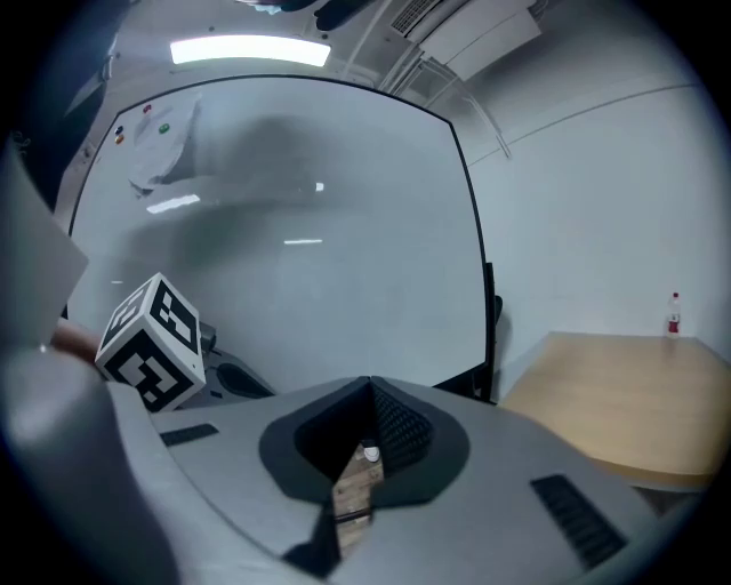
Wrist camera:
(1) In this image, which is closer: the whiteboard seen at (287, 230) or pixel (444, 145)?
Solution: The whiteboard seen at (287, 230)
(2) In this image, which is closer: pixel (252, 191) or pixel (406, 136)?
Solution: Pixel (252, 191)
(3) In this image, which is closer: pixel (483, 312) or pixel (402, 167)?
Solution: Pixel (402, 167)
(4) In this image, which is closer: pixel (256, 158) or pixel (489, 217)?
Solution: Pixel (256, 158)
(5) Determine the distance from pixel (444, 145) to the whiteboard seen at (287, 230). Give it in inches. No need to be exact.
Solution: 22 inches
(6) Between pixel (489, 217) and pixel (483, 312), what's the distance in inches? No need to be exact.
Solution: 43 inches
